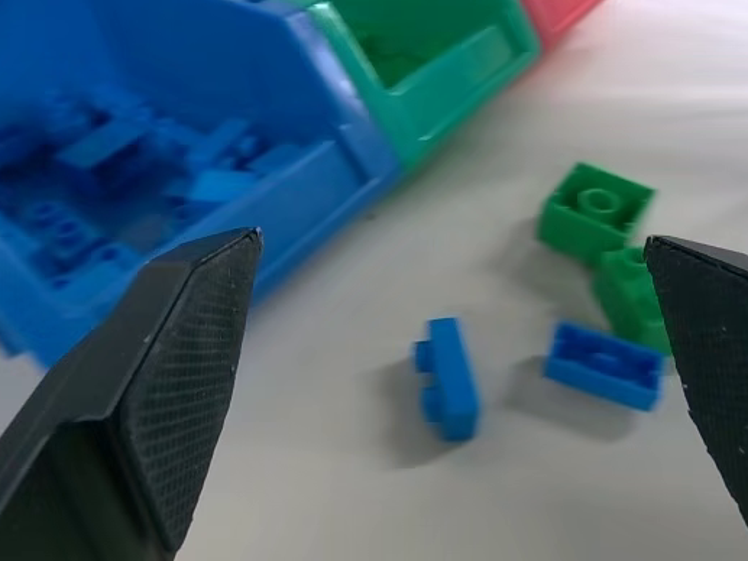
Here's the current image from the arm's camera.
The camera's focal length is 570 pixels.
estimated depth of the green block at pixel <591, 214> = 20.8 cm
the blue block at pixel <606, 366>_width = 1.8 cm
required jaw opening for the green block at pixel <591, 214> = 3.2 cm
